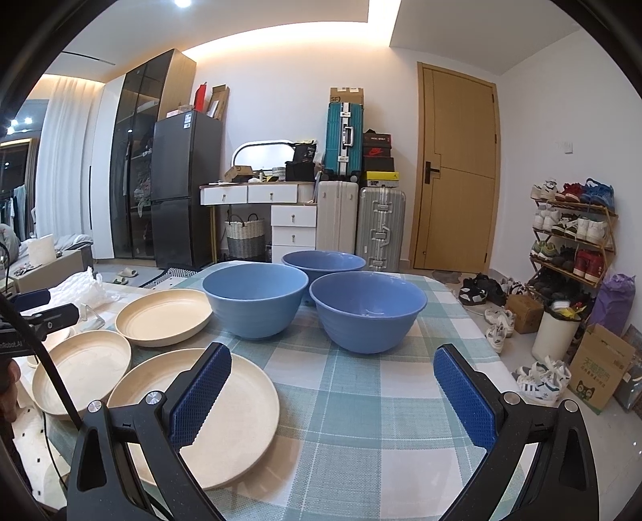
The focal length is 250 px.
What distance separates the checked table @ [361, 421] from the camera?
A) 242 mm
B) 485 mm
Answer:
A
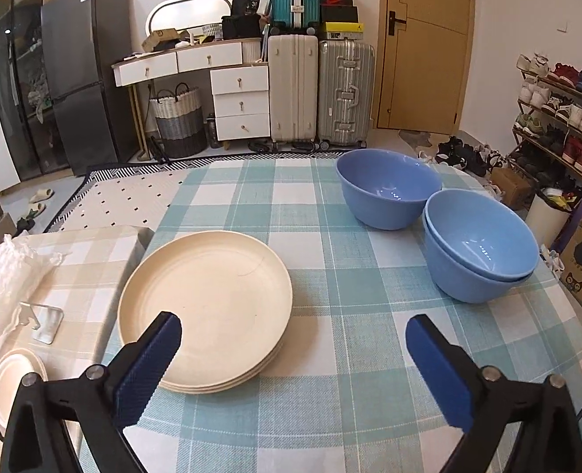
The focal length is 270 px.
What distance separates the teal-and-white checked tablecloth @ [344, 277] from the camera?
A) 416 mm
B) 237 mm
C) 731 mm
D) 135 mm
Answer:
A
